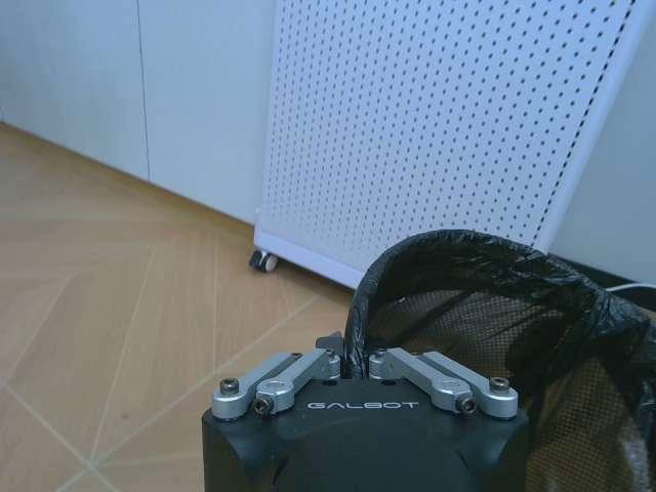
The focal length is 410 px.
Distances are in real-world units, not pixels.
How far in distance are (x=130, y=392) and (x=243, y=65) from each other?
0.606m

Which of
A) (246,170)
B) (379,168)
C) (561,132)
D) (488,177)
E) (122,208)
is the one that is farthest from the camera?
(122,208)

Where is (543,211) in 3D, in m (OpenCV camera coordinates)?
(0.302, -0.057, 0.567)

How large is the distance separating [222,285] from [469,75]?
0.580 meters

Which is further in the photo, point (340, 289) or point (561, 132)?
point (340, 289)

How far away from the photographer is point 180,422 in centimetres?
53.2

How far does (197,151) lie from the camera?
0.920 metres

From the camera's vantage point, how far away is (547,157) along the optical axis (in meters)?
0.539

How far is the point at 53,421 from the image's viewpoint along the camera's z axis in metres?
0.508

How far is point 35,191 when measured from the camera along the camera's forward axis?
1.080 metres

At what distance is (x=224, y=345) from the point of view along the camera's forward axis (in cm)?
66.9

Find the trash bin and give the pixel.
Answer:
(482, 327)

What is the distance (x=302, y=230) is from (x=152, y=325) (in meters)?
0.319

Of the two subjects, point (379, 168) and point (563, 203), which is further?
point (379, 168)

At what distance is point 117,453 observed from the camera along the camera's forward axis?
1.586 ft

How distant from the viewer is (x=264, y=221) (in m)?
0.833

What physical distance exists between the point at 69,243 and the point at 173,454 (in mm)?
605

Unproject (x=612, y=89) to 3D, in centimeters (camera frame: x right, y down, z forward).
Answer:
(34.6, -19.9, 49.0)
